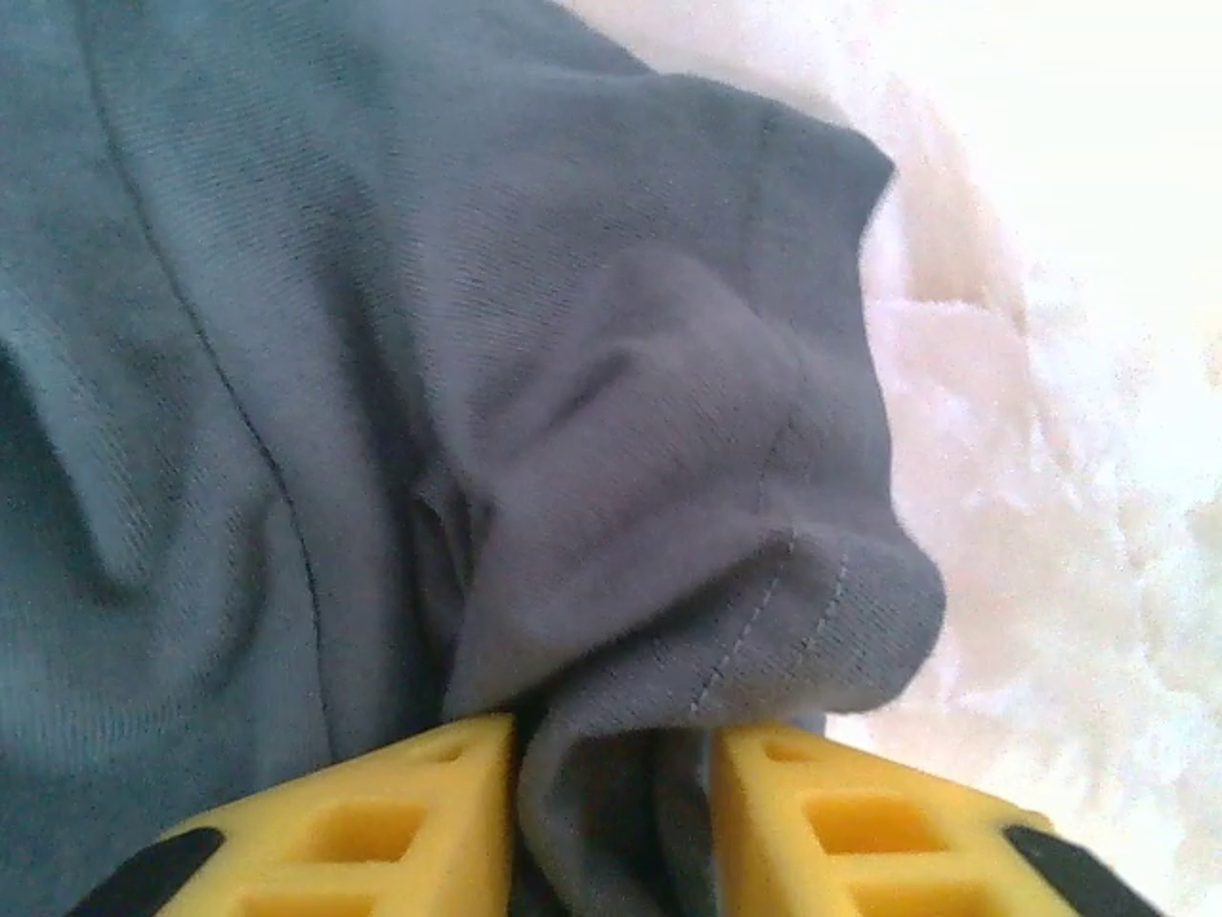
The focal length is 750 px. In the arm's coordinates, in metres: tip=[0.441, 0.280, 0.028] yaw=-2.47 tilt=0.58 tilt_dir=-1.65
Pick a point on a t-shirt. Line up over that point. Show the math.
T-shirt: at (573, 383)
Where the gripper would land: (616, 750)
Offset right in the image: about -0.007 m
Offset up in the image: about 0.045 m
Image right, in the arm's axes = (cos(yaw), sin(yaw)) = (cos(-2.47), sin(-2.47)) = (-0.783, -0.622)
Image up, in the arm's axes = (-sin(yaw), cos(yaw)) = (0.622, -0.783)
Move = offset right * image right + offset up * image up = -0.007 * (-0.783, -0.622) + 0.045 * (0.622, -0.783) = (0.033, -0.031) m
Target = tip + move = (0.441, 0.280) + (0.033, -0.031) = (0.474, 0.249) m
Length of the move = sqrt(0.033^2 + (-0.031)^2) = 0.045 m
Lined up before moving (within 0.02 m)? 0.045 >= 0.02, so no
